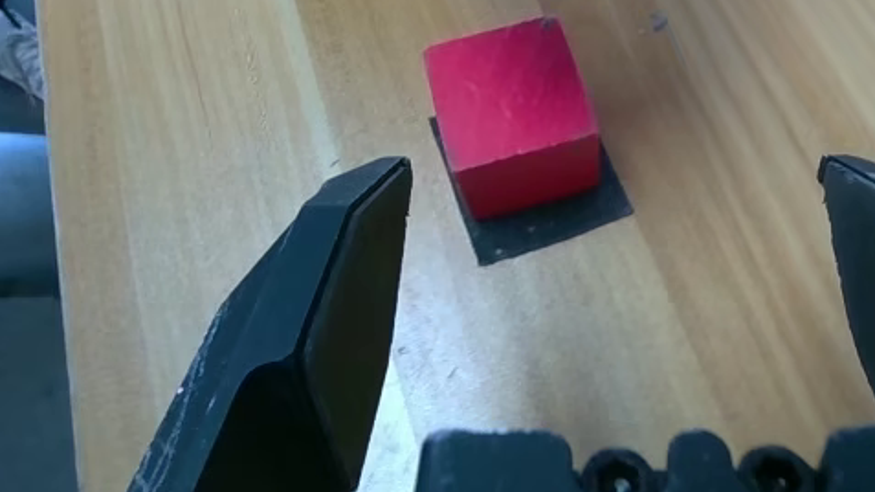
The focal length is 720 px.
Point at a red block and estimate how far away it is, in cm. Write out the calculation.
Location: (516, 118)
Opposite edges: (494, 29), (537, 202)
Size in pixels = √((537 - 494)² + (202 - 29)²) = 178 px
Actual size ≈ 5.4 cm
Depth = focal length · actual size / size in pixels = 720 · 5.4 / 178 = 21.8 cm
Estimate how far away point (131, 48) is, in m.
0.267
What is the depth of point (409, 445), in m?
0.204
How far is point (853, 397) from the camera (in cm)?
19.9
